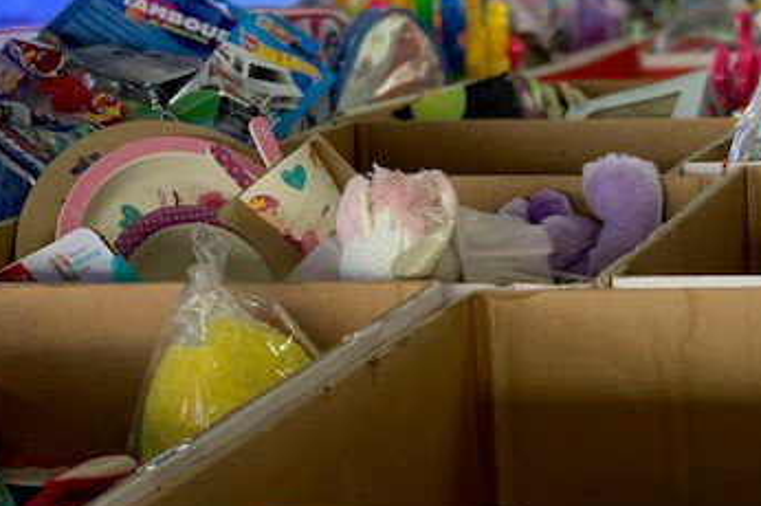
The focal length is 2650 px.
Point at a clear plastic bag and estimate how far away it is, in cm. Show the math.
Position in the image: (214, 355)
Edge pixels: (146, 460), (251, 293)
Apparent size = √((251 − 146)² + (460 − 293)²) = 197 px
True size ≈ 11.6 cm
Distance from the camera = focal length × true size / apparent size = 2650 × 11.6 / 197 = 156.0 cm
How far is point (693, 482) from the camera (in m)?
1.601
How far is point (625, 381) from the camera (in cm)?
158.6
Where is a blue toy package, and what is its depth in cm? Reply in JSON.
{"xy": [183, 20], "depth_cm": 229.3}
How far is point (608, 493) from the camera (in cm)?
161.4
